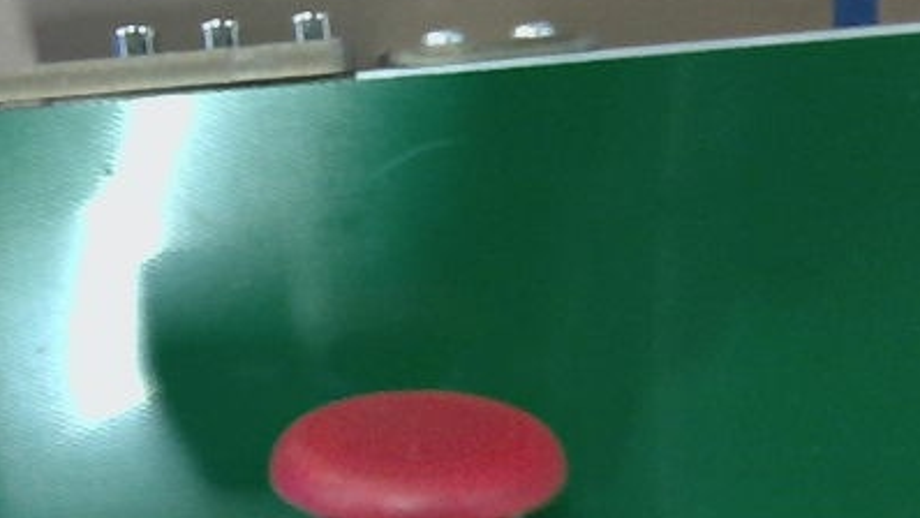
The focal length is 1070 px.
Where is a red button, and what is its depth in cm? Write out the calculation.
Pixel: (424, 472)
Opposite edges: (271, 472), (565, 472)
Size in pixels = 565 − 271 = 294 px
Actual size ≈ 4.1 cm
Distance from the camera = focal length × actual size ÷ size in pixels = 1070 × 4.1 ÷ 294 = 14.9 cm
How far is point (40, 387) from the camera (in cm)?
17.5
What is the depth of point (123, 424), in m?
0.18
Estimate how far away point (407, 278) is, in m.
0.17
